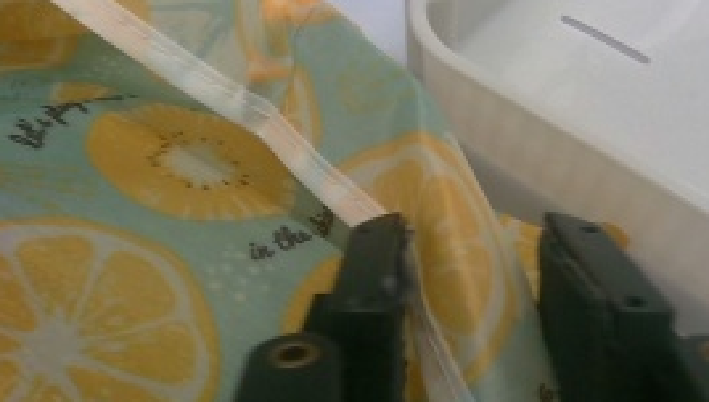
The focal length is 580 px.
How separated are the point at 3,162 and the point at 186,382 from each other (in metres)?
0.058

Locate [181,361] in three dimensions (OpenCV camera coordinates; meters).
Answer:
(-0.027, 0.025, 0.093)

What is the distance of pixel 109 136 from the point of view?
13.0 centimetres

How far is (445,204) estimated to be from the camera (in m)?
0.088

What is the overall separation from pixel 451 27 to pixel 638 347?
12.7 cm

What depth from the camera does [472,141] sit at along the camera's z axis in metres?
0.166

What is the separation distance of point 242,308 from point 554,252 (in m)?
0.049

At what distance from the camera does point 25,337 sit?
90 mm

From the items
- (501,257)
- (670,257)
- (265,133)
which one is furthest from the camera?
(670,257)

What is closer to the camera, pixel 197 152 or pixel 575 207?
pixel 197 152

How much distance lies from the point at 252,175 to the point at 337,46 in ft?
0.098

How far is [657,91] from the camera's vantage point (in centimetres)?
18.3

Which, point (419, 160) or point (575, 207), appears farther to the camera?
point (575, 207)

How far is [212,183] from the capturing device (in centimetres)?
12.4

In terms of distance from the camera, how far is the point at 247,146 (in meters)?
0.120

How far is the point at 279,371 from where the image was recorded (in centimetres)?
6.4

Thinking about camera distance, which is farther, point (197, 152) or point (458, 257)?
point (197, 152)

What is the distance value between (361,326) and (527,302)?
3.1cm

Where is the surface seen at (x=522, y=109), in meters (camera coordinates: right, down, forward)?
(0.042, -0.023, 0.142)

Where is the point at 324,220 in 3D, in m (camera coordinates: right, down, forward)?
(-0.005, 0.004, 0.104)

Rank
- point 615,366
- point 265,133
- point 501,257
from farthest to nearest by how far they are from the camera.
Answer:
point 265,133 > point 501,257 > point 615,366

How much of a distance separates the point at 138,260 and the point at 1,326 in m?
0.022

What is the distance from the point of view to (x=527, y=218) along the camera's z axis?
0.167m
